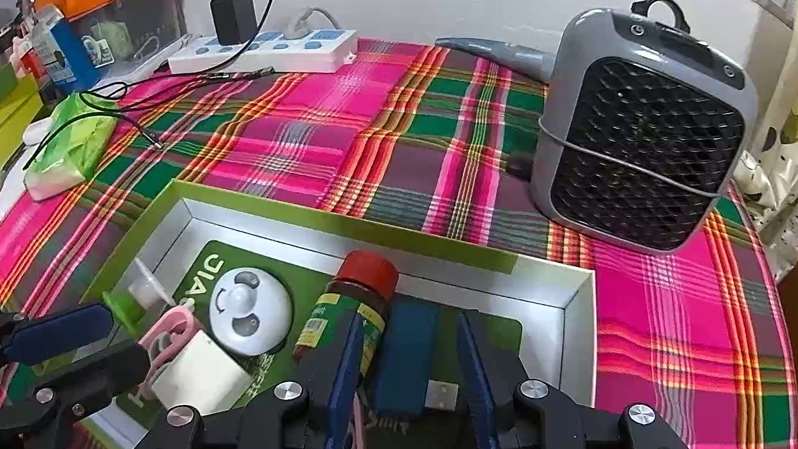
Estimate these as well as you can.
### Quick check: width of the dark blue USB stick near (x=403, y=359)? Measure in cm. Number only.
2.3

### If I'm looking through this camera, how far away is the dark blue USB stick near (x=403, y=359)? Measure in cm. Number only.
14.2

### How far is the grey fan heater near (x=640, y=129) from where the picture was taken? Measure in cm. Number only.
14.3

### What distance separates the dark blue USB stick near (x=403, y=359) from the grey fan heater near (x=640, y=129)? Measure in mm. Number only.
151

